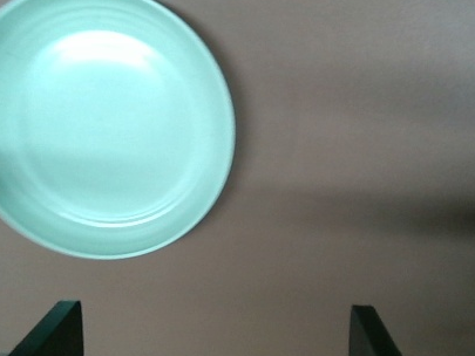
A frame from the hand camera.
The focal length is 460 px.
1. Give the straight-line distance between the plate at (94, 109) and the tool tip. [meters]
0.224
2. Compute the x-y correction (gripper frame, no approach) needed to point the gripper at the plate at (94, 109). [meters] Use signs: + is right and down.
[-0.102, -0.083]
